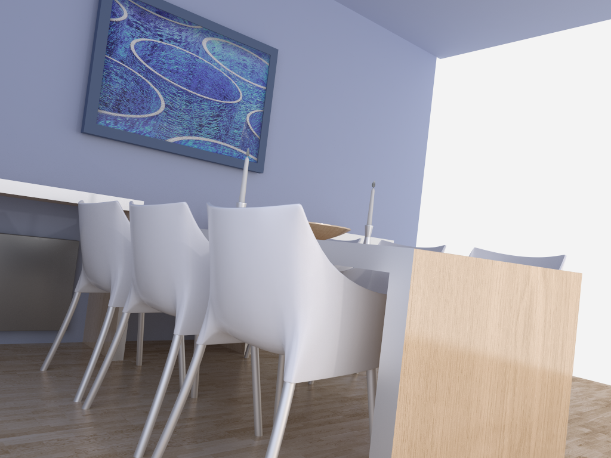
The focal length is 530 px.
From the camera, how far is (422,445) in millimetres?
1351

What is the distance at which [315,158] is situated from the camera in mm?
4182

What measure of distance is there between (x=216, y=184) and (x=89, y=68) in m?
1.06

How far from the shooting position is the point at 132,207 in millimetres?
1874

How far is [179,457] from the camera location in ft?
5.38

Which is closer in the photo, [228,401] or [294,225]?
[294,225]

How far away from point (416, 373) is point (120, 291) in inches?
52.3

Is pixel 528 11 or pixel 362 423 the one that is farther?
pixel 528 11

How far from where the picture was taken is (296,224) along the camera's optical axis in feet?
4.18

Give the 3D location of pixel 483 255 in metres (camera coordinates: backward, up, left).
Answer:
(-2.53, -0.13, -0.85)

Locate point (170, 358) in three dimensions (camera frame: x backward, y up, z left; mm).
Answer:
(-1682, -411, 430)

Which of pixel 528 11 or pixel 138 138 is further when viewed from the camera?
pixel 528 11

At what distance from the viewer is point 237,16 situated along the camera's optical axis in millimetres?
3655

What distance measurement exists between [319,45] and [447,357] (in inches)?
129

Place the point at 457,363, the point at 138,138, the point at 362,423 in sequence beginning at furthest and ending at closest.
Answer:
the point at 138,138 > the point at 362,423 > the point at 457,363

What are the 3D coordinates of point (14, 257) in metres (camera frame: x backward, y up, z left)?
(-2.75, -0.15, 1.51)

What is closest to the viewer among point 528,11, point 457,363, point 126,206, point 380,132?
point 457,363

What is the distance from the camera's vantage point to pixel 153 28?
320 cm

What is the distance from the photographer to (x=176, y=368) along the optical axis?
2.73 meters

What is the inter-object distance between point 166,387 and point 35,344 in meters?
1.59

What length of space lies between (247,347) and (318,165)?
1.66 meters

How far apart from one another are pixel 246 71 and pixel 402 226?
83.3 inches

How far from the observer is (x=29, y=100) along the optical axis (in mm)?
2835
